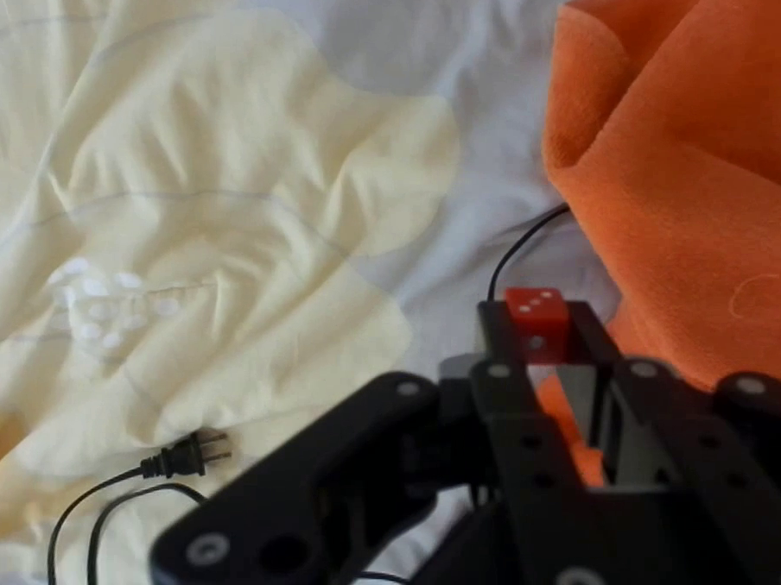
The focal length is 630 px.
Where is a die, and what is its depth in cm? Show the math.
Position in the image: (538, 325)
Opposite edges: (531, 288), (557, 365)
Size in pixels = sqrt((557 - 531)^2 + (365 - 288)^2) = 81 px
True size: about 2.1 cm
Depth = focal length * true size / size in pixels = 630 * 2.1 / 81 = 16.3 cm
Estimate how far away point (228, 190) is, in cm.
35.3
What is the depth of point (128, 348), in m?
0.38
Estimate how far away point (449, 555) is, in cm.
8.4
